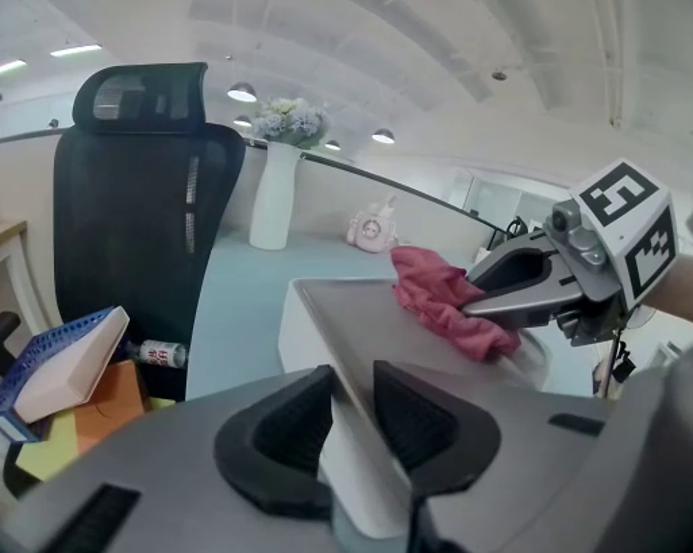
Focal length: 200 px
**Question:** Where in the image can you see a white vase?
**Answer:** (272, 201)

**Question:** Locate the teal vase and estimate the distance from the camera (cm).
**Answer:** I can't see the teal vase here.

